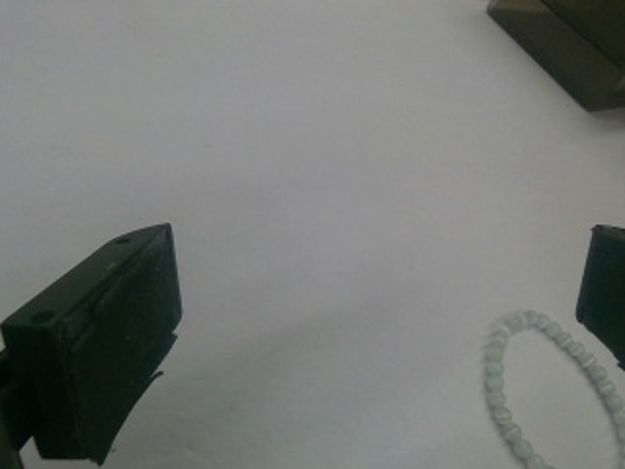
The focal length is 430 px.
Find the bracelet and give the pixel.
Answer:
(557, 383)

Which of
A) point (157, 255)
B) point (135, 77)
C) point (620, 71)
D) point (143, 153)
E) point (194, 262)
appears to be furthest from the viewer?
point (620, 71)

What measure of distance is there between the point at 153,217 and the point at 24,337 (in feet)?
0.352

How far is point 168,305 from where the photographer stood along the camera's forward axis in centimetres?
8.8

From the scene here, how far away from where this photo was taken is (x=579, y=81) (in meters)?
0.306

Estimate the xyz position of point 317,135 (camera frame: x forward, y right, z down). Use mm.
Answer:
(211, 3, -49)

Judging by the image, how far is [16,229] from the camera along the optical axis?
147mm

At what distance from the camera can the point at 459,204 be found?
0.209m

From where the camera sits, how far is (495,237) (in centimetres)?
20.2

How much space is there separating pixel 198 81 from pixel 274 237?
0.098 m

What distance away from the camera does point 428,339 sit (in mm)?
161

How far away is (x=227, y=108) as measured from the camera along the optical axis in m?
0.207

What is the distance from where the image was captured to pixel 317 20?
0.917ft

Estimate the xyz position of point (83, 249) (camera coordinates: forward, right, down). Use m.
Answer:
(0.149, -0.078, 0.005)

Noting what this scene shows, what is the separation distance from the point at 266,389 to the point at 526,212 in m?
0.165

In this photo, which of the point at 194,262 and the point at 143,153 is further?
the point at 143,153

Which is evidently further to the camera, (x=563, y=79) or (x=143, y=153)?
(x=563, y=79)

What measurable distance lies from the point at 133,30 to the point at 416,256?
18.6 cm
